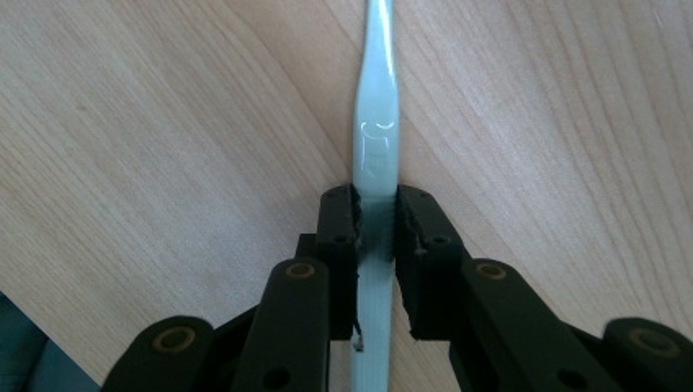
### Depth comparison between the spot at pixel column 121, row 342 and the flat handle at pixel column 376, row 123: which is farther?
spot at pixel column 121, row 342

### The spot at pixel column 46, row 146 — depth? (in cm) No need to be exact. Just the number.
10

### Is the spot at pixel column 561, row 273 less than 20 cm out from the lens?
yes

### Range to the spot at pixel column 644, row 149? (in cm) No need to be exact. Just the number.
10

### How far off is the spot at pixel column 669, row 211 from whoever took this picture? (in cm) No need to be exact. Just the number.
11

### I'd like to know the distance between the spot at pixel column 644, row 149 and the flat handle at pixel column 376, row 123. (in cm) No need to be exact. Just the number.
8

